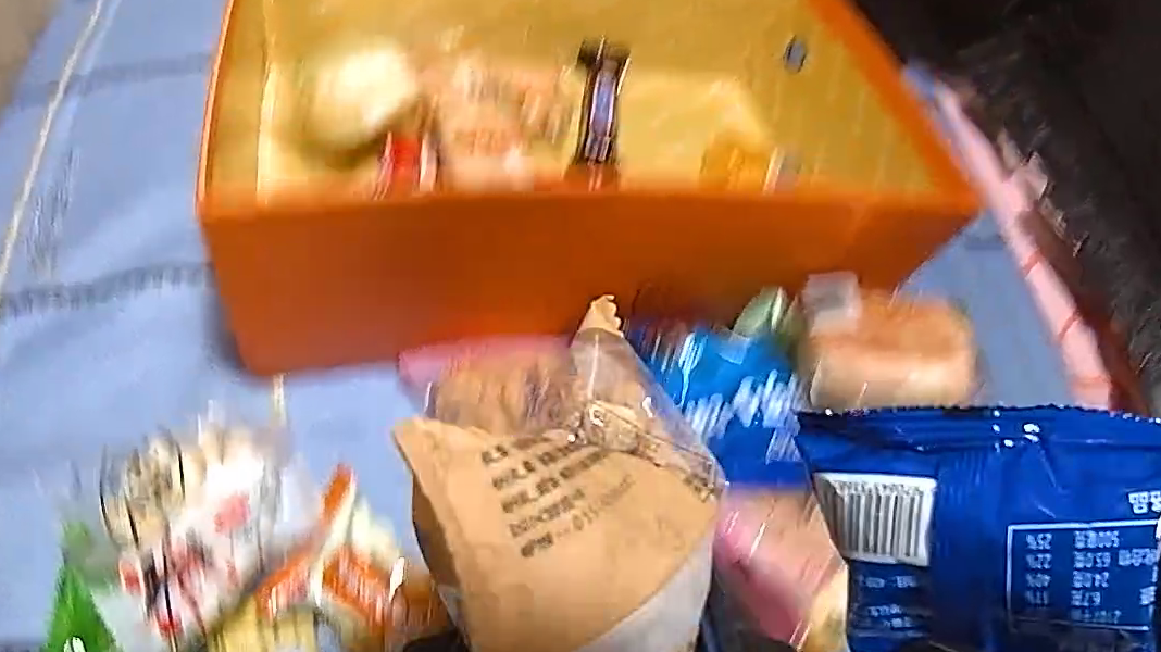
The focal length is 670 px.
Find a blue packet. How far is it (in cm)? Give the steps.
Position in the image: (739, 393)
Edges: (692, 327), (803, 484)
Size in pixels = sqrt((803 - 692)^2 + (484 - 327)^2) = 192 px
Actual size ≈ 8.0 cm
Depth = focal length * actual size / size in pixels = 670 * 8.0 / 192 = 27.9 cm
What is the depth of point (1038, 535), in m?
0.099
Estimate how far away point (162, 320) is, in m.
0.256
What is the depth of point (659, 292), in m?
0.275
